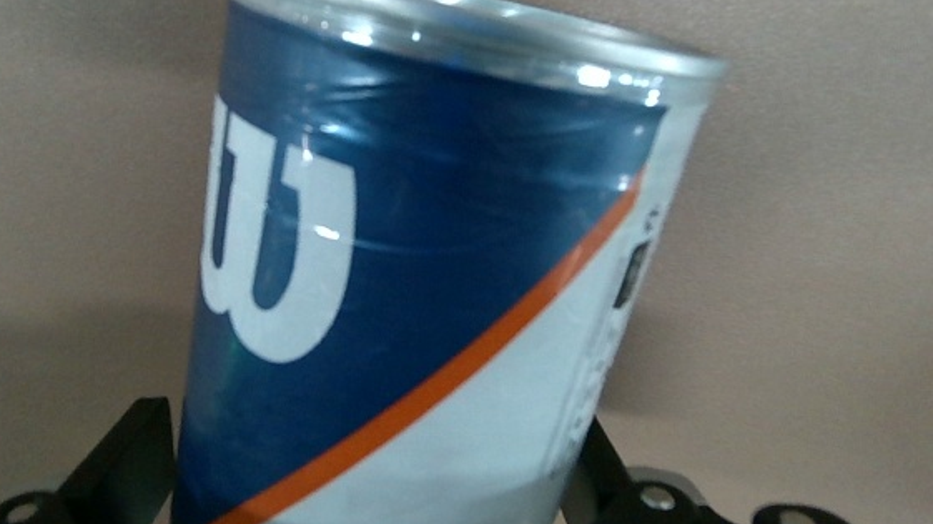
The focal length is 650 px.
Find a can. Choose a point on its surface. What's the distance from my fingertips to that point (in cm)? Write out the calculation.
Where the fingertips would meet: pixel (362, 406), depth: about 16.4 cm
Can: pixel (446, 165), depth: about 9.2 cm
Forward = object depth - fingertip depth = 9.2 - 16.4 = -7.2 cm
Right of the fingertips: about 1.7 cm
Down from the fingertips: about -6.1 cm
Straight-line distance = sqrt(forward^2 + right^2 + down^2) = sqrt((-7.2)^2 + 1.7^2 + (-6.1)^2) = 9.6 cm
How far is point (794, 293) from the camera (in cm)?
14.7
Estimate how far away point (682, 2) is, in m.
0.129
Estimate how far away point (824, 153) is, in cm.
13.7
